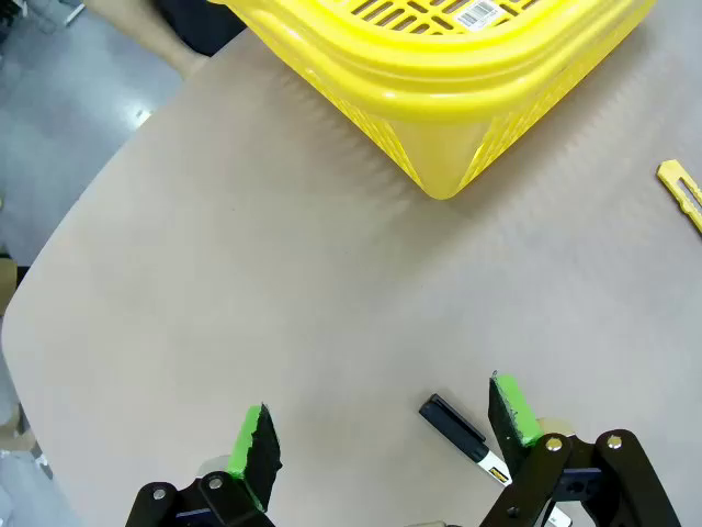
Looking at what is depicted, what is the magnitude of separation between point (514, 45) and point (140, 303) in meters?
0.302

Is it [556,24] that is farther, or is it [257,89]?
[257,89]

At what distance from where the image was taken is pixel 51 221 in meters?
1.488

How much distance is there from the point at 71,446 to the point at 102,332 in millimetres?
129

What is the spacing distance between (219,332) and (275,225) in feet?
0.279

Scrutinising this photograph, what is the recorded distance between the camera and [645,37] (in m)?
0.231

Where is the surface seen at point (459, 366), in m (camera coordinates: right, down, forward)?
(0.068, 0.060, 0.234)

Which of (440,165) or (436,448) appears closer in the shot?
(440,165)

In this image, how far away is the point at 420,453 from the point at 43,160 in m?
2.223

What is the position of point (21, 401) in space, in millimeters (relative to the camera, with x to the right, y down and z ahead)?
(-362, 147, 313)

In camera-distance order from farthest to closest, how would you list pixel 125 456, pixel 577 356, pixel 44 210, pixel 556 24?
pixel 44 210 > pixel 125 456 > pixel 577 356 > pixel 556 24

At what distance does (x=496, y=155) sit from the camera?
22.8 cm

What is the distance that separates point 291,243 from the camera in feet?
0.876

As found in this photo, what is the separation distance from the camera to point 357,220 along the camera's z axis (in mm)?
260

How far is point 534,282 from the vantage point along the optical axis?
0.759ft

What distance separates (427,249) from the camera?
24.8 centimetres

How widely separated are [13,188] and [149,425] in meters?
2.257

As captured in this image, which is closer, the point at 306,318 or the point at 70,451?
the point at 306,318

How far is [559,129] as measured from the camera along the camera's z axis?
0.240 meters

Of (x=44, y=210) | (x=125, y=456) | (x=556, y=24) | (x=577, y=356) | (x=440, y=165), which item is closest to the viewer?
(x=556, y=24)

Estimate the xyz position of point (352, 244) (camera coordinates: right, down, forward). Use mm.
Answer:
(2, -16, 258)

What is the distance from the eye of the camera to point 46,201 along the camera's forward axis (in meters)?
1.520

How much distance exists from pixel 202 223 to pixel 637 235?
12.32 inches
